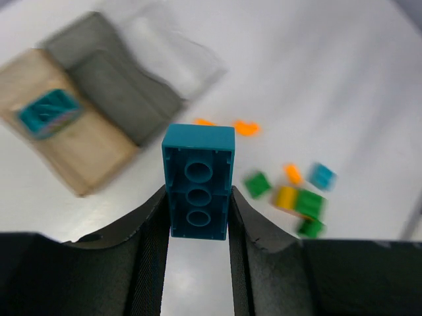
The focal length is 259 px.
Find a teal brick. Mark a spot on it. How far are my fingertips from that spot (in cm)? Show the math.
Where the fingertips would meet: pixel (199, 190), depth ≈ 14.9 cm
Teal brick: pixel (49, 114), depth ≈ 29.9 cm
Ahead = object depth - fingertip depth = 29.9 - 14.9 = 15.0 cm
Right of the fingertips ≈ -18.2 cm
Down from the fingertips ≈ -7.1 cm
Distance = √(ahead² + right² + down²) = √(15.0² + (-18.2)² + (-7.1)²) = 24.6 cm
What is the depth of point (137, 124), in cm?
36.5
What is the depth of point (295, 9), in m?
0.48
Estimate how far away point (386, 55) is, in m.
0.52
